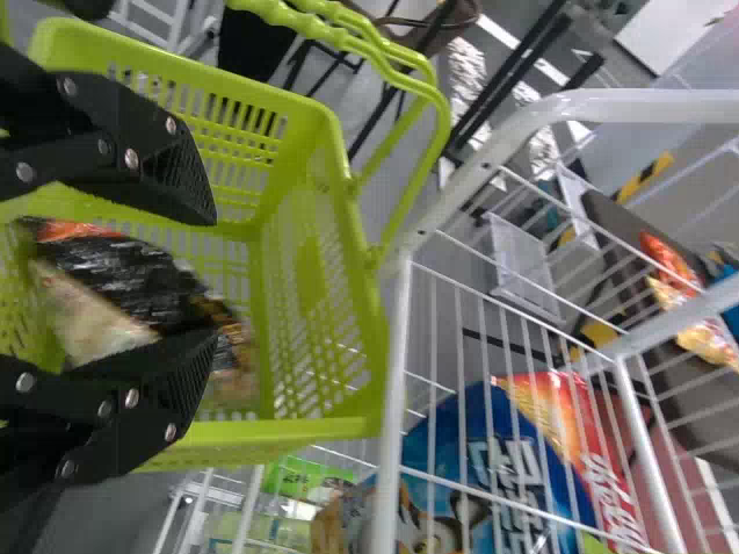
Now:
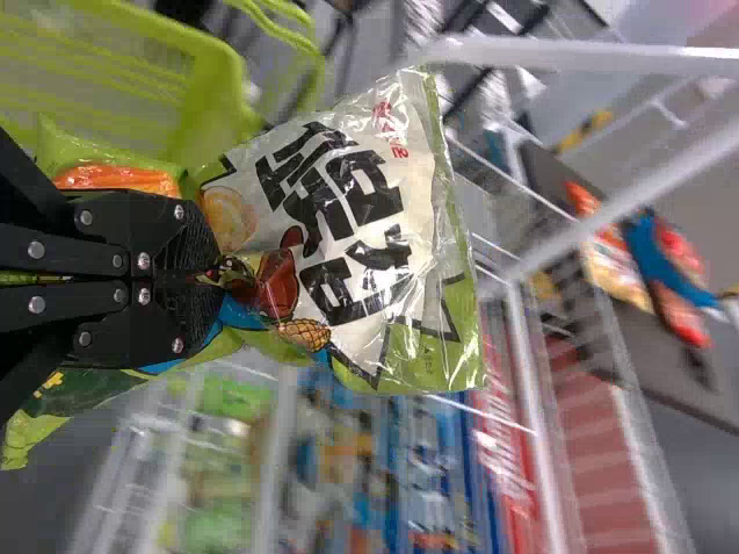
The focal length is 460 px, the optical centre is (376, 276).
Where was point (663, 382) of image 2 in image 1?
out of view
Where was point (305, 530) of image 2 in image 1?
out of view
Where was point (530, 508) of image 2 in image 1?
out of view
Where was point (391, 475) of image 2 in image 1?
out of view
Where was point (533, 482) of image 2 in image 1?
out of view
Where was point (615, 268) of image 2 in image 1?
[707, 329]
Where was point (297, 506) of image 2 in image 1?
out of view
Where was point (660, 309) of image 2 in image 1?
out of view
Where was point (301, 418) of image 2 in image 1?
hidden
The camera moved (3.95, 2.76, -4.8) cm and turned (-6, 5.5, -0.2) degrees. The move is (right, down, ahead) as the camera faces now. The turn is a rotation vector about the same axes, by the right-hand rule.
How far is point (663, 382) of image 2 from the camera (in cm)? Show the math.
Same point in image 1: out of view, so can't triangulate
Depth by eye ≈ 106.1 cm
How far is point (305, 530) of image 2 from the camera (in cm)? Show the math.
Same point in image 1: out of view, so can't triangulate
Depth by eye ≈ 42.0 cm
